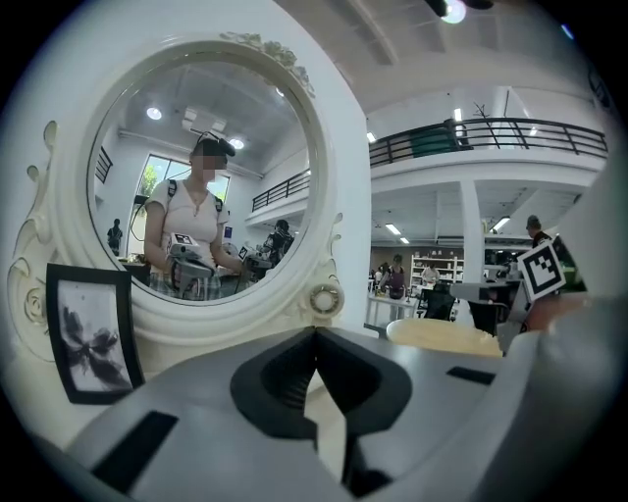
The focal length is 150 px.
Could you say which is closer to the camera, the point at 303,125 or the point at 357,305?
the point at 303,125

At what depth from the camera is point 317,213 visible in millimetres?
348

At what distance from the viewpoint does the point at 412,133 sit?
7.411 feet

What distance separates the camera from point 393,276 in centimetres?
260.5

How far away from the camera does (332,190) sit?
1.201 ft

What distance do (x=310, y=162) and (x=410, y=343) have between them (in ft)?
2.590

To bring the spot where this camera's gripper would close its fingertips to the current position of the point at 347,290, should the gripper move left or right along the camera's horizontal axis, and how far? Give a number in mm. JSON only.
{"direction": "right", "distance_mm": 120}

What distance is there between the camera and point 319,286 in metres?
0.250

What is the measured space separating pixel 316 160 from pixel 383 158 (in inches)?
129.29

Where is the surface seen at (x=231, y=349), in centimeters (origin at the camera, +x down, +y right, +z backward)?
(5.5, -4.7, -6.8)

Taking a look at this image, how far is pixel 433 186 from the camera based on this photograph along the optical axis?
2012 millimetres

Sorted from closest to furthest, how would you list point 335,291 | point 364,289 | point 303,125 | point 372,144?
point 335,291 → point 303,125 → point 364,289 → point 372,144

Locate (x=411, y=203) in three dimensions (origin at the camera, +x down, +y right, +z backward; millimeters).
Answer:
(-1153, 2273, -2968)

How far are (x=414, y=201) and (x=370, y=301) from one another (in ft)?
7.981

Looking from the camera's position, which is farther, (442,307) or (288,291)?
(442,307)

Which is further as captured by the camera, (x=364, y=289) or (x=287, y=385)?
(x=364, y=289)

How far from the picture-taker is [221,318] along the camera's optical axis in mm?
181

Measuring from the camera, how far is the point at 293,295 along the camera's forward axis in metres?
0.281

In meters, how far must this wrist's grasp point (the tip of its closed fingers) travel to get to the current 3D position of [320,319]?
0.163

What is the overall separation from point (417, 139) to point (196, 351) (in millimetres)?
3934

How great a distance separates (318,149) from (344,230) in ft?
0.895

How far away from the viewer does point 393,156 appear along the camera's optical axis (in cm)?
253.3

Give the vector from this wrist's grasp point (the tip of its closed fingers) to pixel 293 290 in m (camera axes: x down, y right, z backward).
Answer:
(0.020, -0.047, -0.170)

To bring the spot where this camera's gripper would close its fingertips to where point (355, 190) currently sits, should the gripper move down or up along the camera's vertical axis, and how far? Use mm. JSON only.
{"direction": "up", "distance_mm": 315}

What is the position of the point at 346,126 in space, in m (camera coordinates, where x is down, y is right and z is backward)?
(-0.554, 0.145, -0.522)

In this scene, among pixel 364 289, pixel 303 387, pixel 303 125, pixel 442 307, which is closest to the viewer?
pixel 303 387

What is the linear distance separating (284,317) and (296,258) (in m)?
0.123
